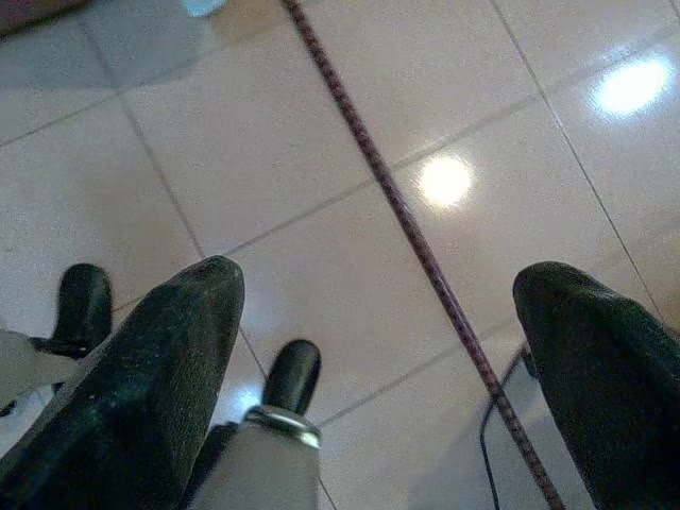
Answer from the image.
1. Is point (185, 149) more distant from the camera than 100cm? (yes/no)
no
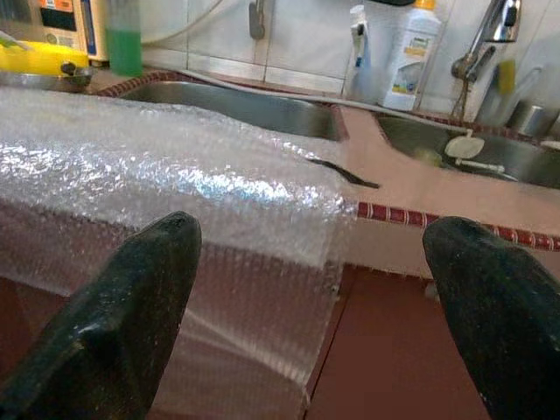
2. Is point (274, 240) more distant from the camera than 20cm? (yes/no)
yes
